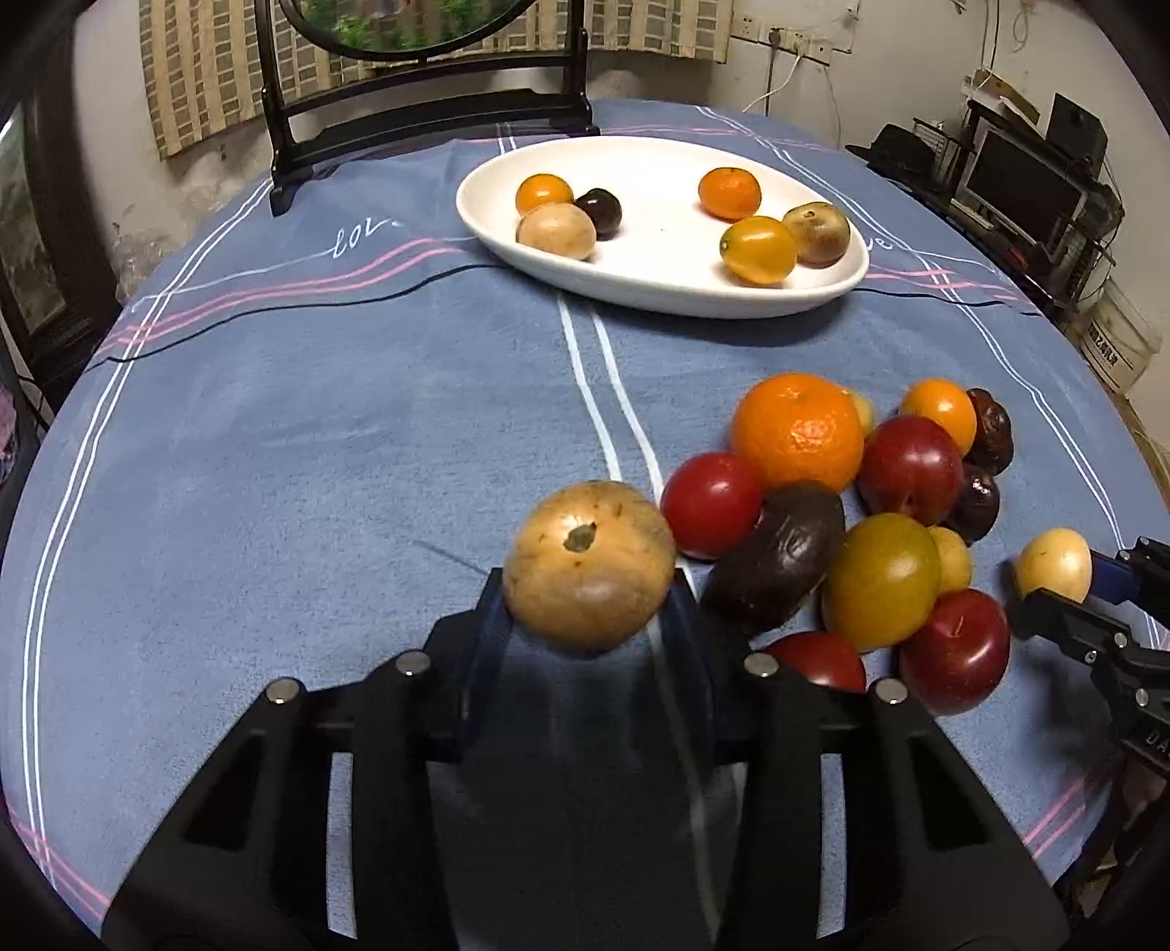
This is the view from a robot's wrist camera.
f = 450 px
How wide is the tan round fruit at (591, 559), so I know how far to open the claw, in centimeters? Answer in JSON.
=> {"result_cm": 4.0}
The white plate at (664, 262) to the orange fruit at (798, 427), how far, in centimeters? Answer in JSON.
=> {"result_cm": 14.6}
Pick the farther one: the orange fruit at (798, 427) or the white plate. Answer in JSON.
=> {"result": "white plate"}
